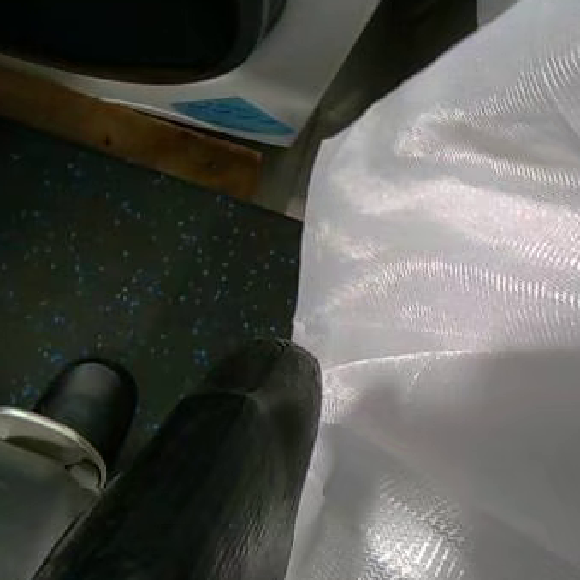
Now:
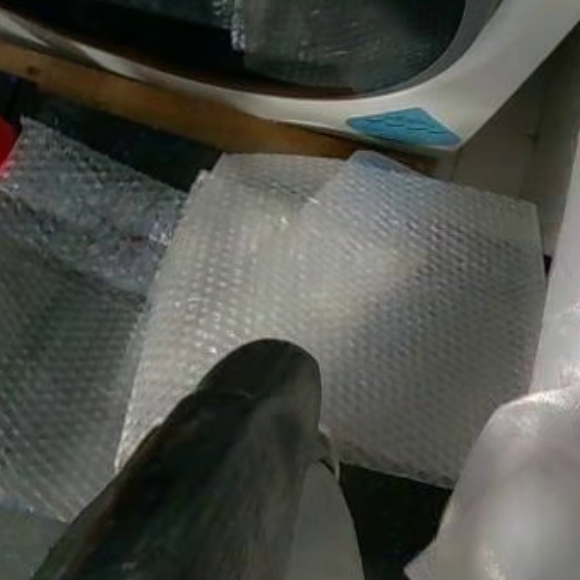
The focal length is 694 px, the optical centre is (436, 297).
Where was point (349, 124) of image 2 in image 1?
[176, 107]
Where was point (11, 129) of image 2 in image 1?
out of view
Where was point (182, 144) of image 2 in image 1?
out of view
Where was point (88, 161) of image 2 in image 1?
out of view
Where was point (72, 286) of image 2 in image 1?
out of view
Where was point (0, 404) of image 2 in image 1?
out of view
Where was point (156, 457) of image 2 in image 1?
on the gripper
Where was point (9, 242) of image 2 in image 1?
out of view
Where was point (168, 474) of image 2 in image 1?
on the gripper
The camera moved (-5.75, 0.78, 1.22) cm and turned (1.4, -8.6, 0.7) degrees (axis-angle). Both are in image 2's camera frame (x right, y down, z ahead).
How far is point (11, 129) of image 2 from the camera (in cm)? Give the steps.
Match in image 1: out of view, so can't triangulate
Depth ≈ 58.7 cm
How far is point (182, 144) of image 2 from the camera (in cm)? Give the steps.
Match in image 1: out of view, so can't triangulate
Depth ≈ 61.6 cm
